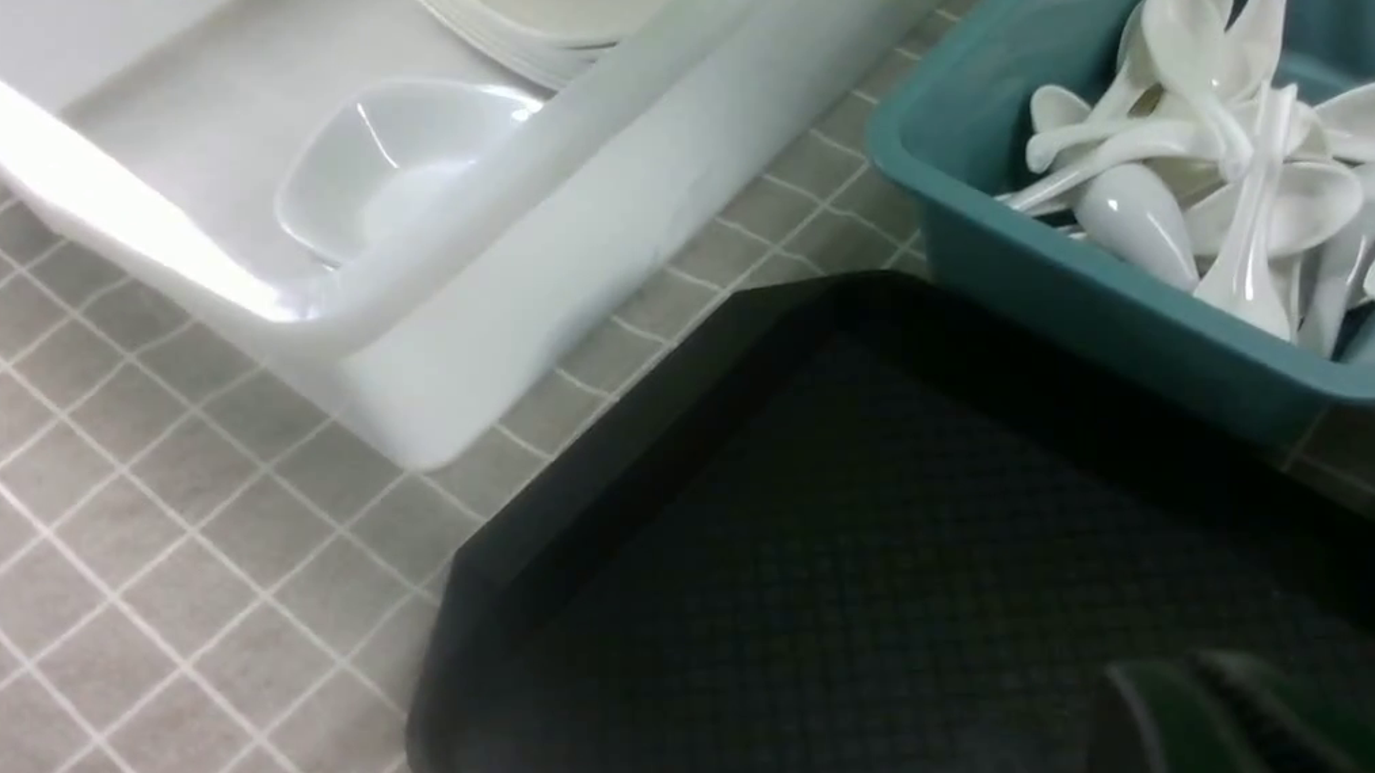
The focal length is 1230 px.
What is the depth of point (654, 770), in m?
0.442
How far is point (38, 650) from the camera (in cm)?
48.3
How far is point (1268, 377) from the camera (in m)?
0.436
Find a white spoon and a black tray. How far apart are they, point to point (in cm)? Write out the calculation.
White spoon: at (1131, 214), depth ≈ 53.3 cm
Black tray: at (793, 608), depth ≈ 47.7 cm
Gap in the image plane ≈ 22.0 cm
Depth gap = 53.3 − 47.7 = 5.6 cm
Distance = √(gap in the image plane² + depth gap²) = √(22.0² + 5.6²) = 22.7 cm
